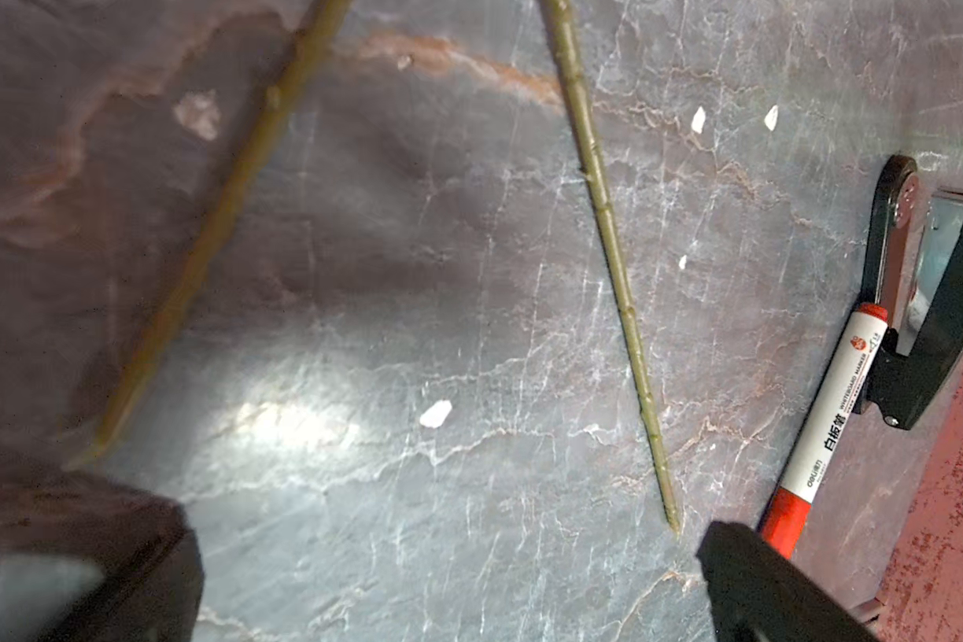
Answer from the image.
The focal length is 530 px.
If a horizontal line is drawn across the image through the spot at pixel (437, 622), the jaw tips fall above it.
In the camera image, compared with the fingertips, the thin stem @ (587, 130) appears higher.
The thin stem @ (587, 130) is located 91 mm from the end effector's fingertips.
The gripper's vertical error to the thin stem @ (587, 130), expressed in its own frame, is 55 mm up.
